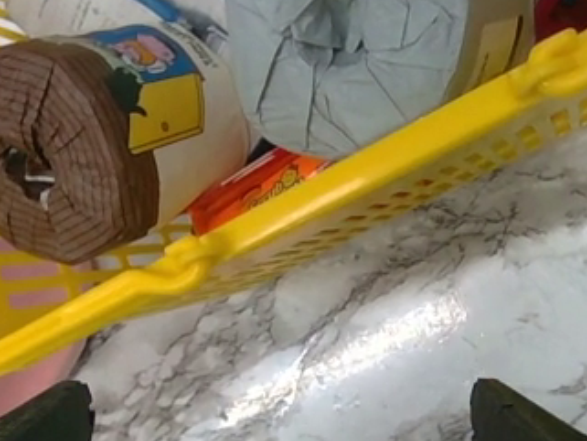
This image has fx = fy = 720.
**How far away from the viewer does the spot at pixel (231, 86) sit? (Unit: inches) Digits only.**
15.8

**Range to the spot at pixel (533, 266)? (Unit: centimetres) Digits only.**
46.0

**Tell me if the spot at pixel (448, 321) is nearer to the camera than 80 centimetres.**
Yes

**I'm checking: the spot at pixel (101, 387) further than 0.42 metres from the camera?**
Yes

